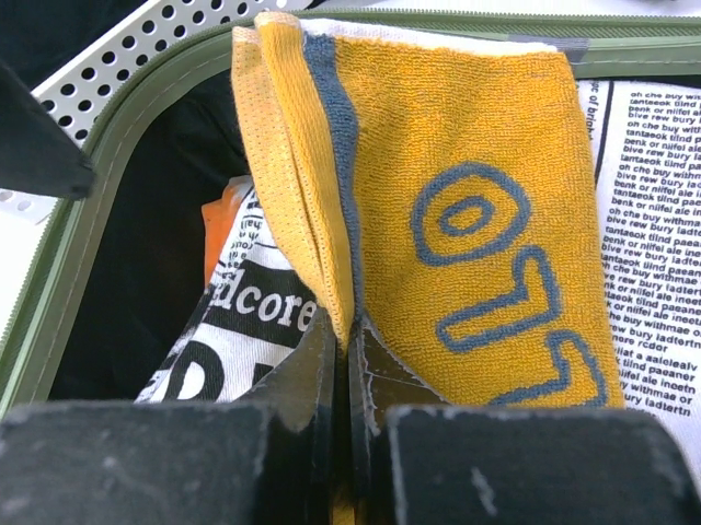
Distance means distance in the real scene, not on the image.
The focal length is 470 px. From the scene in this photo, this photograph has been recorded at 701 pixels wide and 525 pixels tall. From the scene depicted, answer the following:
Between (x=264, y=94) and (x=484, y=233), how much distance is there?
0.275ft

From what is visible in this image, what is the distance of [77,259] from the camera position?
19.3cm

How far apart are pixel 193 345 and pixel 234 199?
0.298 feet

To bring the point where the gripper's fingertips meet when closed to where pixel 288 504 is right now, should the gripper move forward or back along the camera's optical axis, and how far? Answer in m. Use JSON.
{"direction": "back", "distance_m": 0.104}

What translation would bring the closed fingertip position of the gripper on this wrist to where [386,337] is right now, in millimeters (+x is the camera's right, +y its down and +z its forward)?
(14, 7, 4)

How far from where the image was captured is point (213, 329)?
0.20m

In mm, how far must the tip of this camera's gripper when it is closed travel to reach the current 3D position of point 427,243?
37

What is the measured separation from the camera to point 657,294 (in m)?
0.17

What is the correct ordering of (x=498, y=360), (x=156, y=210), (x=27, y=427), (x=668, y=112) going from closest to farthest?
(x=27, y=427), (x=498, y=360), (x=668, y=112), (x=156, y=210)

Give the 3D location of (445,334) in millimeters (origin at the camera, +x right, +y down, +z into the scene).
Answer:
(31, 23, 153)

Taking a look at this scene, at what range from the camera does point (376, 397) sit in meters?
0.08

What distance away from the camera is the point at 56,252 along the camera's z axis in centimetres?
19.0

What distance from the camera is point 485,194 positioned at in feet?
0.52

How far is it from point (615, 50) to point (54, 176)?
216 millimetres

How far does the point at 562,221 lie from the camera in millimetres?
159

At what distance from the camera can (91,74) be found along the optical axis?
28.5 cm

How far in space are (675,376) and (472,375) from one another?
75 mm

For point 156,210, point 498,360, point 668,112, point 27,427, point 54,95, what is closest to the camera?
point 27,427

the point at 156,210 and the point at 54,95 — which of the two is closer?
the point at 156,210

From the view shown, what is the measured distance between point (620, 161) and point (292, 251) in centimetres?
13.5

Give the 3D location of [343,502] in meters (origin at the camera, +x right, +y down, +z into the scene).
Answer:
(-0.001, 0.046, 0.091)

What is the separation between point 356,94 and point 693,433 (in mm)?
158

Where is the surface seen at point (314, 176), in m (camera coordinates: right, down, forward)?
(-0.010, -0.023, 0.128)

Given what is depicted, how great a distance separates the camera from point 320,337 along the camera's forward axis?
11.4 centimetres

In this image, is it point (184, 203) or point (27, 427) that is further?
point (184, 203)

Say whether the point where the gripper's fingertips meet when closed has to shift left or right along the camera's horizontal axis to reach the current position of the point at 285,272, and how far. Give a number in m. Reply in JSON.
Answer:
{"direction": "left", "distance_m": 0.026}
